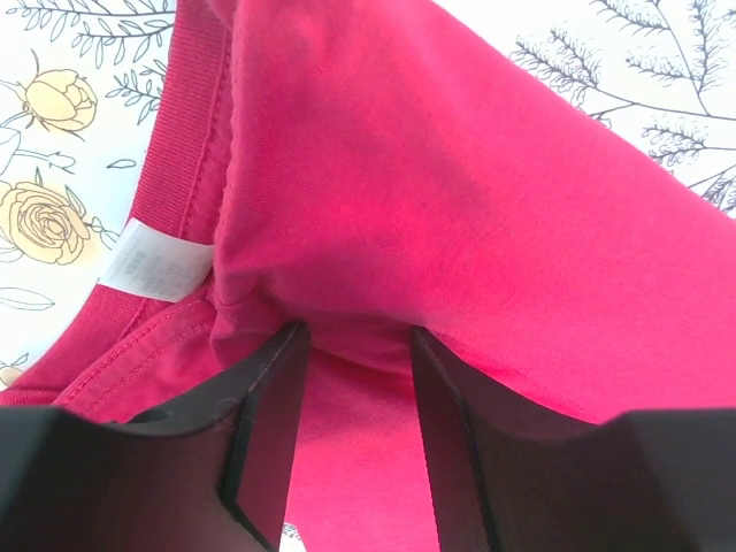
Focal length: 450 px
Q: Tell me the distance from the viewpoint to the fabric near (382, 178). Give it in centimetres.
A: 13
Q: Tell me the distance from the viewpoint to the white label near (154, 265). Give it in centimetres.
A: 14
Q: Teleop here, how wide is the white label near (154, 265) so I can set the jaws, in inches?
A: 1
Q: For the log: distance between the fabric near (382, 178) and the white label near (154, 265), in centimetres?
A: 8
